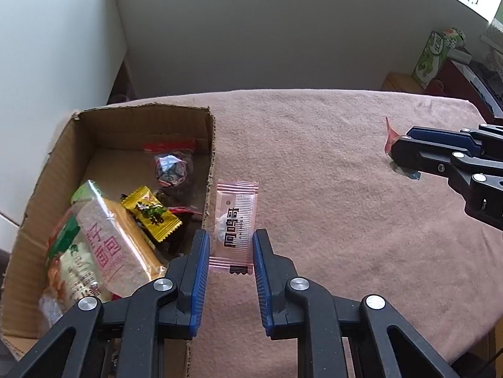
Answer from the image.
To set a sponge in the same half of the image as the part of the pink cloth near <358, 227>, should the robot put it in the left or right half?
Right.
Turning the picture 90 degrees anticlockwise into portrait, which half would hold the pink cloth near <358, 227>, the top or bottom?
Top.
